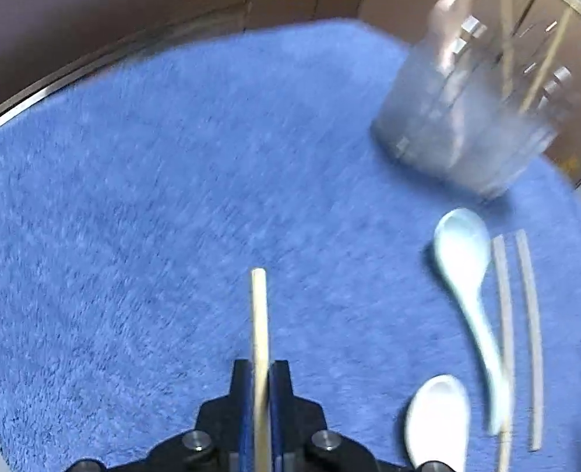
In camera coordinates, point (238, 159) has a depth of 0.24 metres.
The distance from the camera to point (201, 259) is 0.19 metres.
A straight line from point (238, 159) to point (547, 334) would be 0.28 metres long.
Relative to the camera, point (547, 334) sits at a depth of 0.23 metres.
